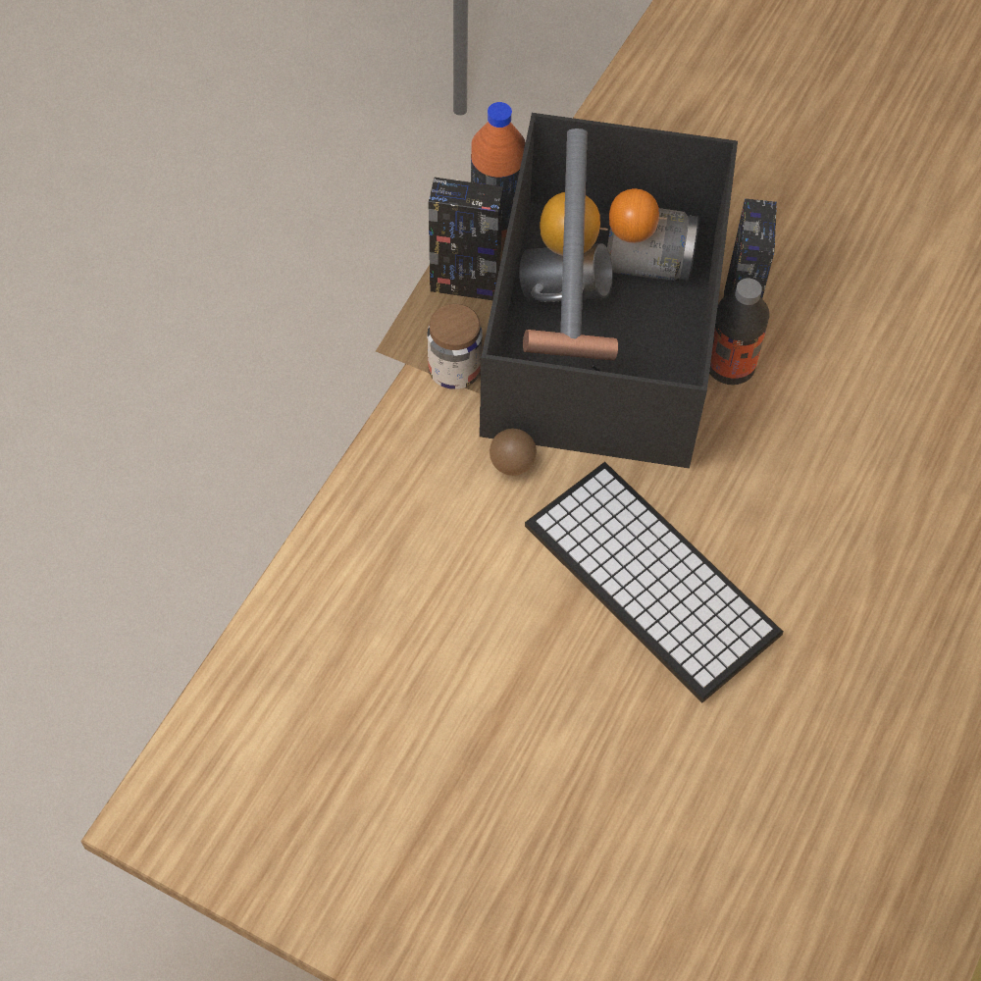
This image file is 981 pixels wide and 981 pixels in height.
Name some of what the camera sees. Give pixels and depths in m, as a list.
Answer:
- box (465, 237): 2.119 m

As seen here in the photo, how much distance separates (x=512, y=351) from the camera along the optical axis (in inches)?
85.71

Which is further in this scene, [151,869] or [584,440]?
[584,440]

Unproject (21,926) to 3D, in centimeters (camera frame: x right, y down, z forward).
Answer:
(-70.3, 65.3, 257.4)

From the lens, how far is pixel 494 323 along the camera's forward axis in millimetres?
2023

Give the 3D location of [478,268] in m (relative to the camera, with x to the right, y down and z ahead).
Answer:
(-0.015, -0.280, 2.167)

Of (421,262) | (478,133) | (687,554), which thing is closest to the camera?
(687,554)

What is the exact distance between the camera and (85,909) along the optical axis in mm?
2589

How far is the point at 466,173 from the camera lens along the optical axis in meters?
3.334

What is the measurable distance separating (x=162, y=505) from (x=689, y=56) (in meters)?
1.173

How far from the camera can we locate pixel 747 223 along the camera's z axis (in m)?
2.057

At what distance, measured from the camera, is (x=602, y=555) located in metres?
2.015

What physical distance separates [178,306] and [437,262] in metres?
1.112

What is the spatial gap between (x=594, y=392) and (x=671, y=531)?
0.192 metres

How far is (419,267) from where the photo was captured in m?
3.215

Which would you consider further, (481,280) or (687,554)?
(481,280)

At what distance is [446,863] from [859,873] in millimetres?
443

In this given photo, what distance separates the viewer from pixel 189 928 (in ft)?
8.457
